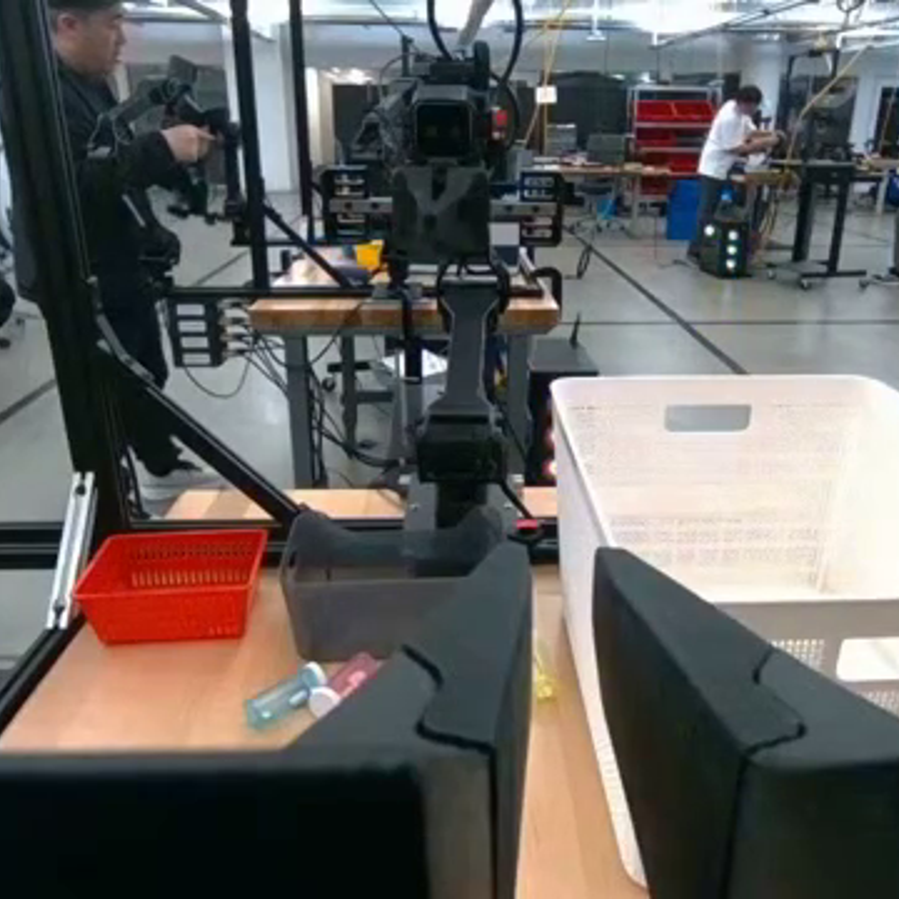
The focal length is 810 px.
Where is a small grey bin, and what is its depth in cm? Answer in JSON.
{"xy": [360, 603], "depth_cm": 65.5}
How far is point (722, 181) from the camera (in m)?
5.233
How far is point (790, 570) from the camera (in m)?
0.770
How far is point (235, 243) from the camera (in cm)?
205.3
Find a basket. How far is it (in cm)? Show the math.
Location: (183, 598)
Endpoints: (75, 591), (257, 583)
Apparent span = sqrt((257 - 75)^2 + (591 - 583)^2) = 182 px
True span: about 15.4 cm
Depth = focal length * true span / apparent span = 810 * 15.4 / 182 = 68.5 cm
